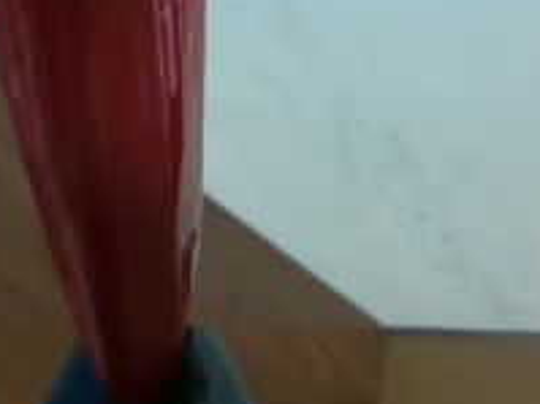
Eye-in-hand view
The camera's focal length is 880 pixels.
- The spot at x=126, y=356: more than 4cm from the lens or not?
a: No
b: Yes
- b
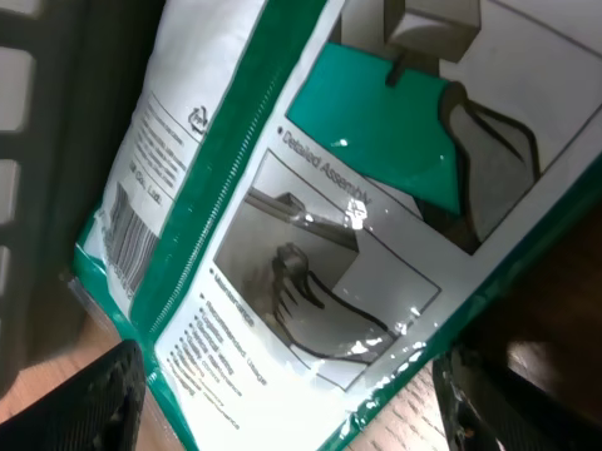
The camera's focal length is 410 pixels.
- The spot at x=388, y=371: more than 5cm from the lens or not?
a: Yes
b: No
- a
